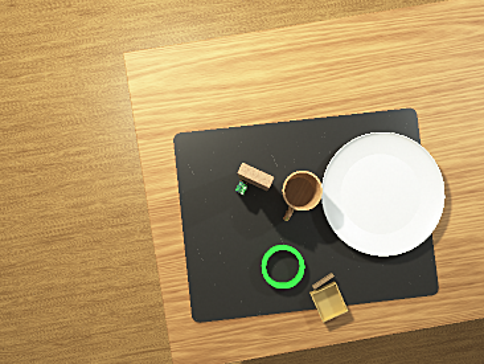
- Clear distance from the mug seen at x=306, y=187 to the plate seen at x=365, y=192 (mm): 10 millimetres
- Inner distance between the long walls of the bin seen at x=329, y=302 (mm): 57 millimetres
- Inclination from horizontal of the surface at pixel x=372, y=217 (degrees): 0 degrees
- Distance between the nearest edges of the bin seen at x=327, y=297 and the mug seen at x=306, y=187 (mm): 172 millimetres
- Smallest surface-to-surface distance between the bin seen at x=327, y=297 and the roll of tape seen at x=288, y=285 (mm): 38 millimetres
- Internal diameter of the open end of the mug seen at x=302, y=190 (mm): 76 millimetres
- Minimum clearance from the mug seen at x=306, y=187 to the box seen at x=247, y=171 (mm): 24 millimetres
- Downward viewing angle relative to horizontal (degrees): 87 degrees
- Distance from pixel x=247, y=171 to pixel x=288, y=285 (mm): 296 millimetres
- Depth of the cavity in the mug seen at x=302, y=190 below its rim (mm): 90 millimetres
